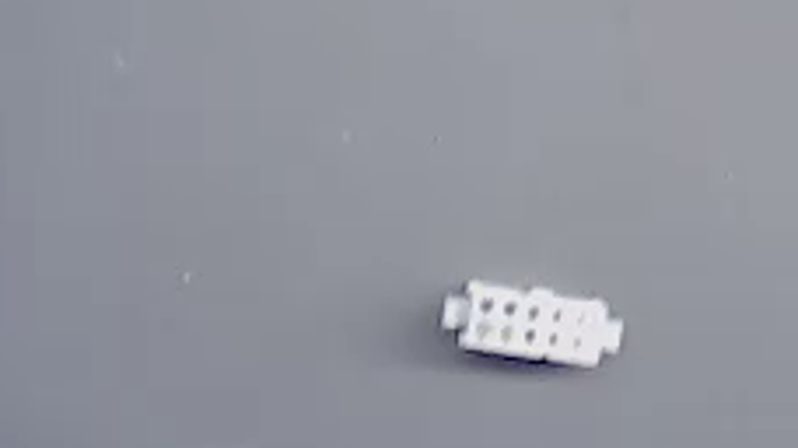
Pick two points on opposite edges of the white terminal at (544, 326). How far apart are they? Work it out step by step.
True size ≈ 3.1 cm
Endpoints: (441, 313), (621, 336)
Apparent size = sqrt((621 - 441)^2 + (336 - 313)^2) = 181 px
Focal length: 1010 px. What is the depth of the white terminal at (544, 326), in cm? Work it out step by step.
Distance from the camera = focal length * true size / apparent size = 1010 * 3.1 / 181 = 17.3 cm
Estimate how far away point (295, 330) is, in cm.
18.0
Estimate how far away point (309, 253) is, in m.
0.183
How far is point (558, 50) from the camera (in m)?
0.193
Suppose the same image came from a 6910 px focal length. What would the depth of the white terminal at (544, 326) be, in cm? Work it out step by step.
Distance from the camera = focal length * true size / apparent size = 6910 * 3.1 / 181 = 118.3 cm
